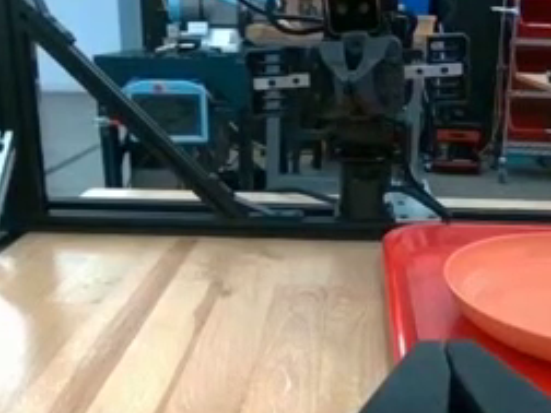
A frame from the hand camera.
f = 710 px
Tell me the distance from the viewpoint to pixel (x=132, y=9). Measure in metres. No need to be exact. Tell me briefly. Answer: The distance between the lens and pixel (x=132, y=9) is 4.85 m.
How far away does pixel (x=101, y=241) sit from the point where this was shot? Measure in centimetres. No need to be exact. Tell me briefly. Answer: The distance from the camera to pixel (x=101, y=241) is 74 cm.
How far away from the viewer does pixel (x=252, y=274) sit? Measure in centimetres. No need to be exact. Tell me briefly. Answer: Measured from the camera, pixel (x=252, y=274) is 65 cm away.
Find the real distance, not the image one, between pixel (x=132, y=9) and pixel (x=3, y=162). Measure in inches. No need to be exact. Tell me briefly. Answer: The distance separating pixel (x=132, y=9) and pixel (x=3, y=162) is roughly 171 in.
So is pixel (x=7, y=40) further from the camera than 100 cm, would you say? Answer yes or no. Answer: No.
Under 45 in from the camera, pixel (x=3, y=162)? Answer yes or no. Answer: Yes.
